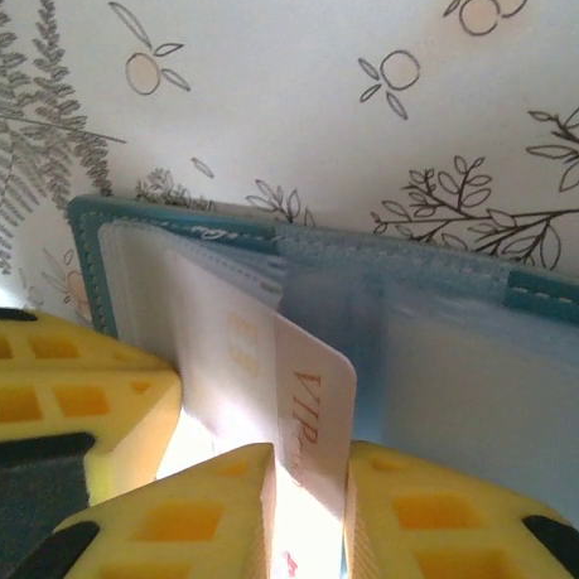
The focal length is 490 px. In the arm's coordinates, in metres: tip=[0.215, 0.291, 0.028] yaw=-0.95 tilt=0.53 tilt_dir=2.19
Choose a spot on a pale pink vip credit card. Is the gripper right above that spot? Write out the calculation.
Pale pink vip credit card: pixel (263, 382)
Spot straight below the gripper: (307, 463)
Error right in the image ≈ -0.011 m
Error up in the image ≈ 0.014 m
Image right, in the arm's axes = (cos(yaw), sin(yaw)) = (cos(-0.95), sin(-0.95)) = (0.582, -0.813)
Image up, in the arm's axes = (-sin(yaw), cos(yaw)) = (0.813, 0.582)
Move = error right × image right + error up × image up = -0.011 × (0.582, -0.813) + 0.014 × (0.813, 0.582) = (0.005, 0.017) m
Goal = tip + move = (0.215, 0.291) + (0.005, 0.017) = (0.220, 0.308) m
Length of the move = √(0.005² + 0.017²) = 0.018 m
Lined up (within 0.02 m)? 0.018 < 0.02, so yes
